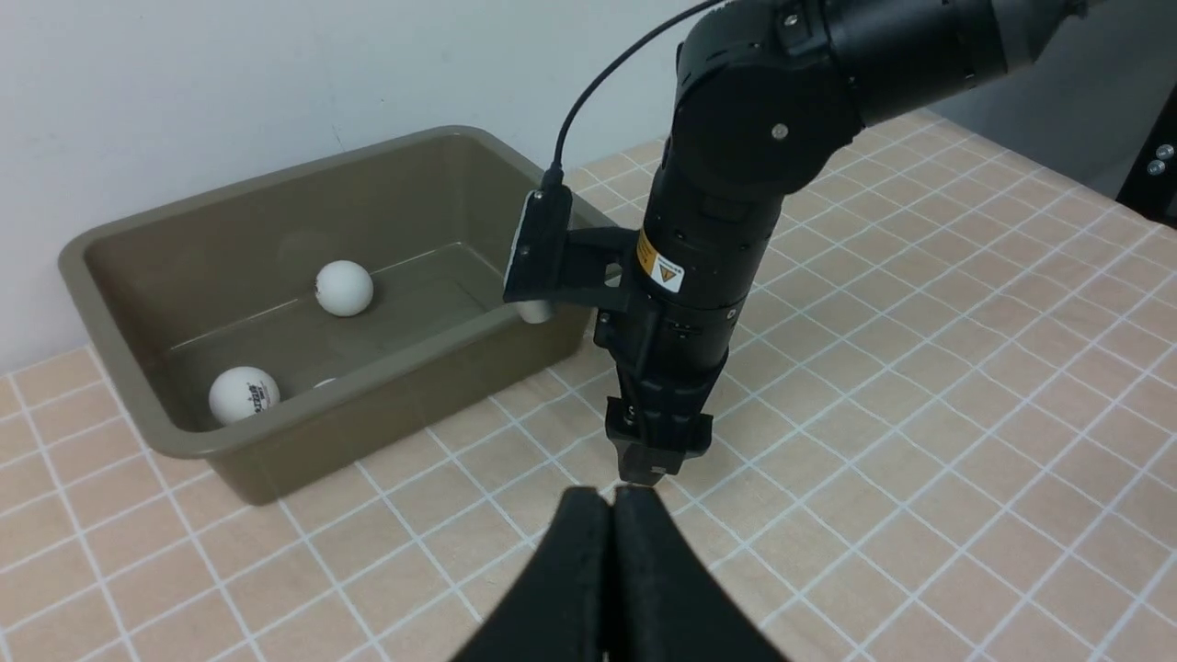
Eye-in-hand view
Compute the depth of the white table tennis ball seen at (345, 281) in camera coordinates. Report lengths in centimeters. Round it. 60 centimeters
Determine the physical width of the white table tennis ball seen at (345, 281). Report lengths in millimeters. 40 millimeters
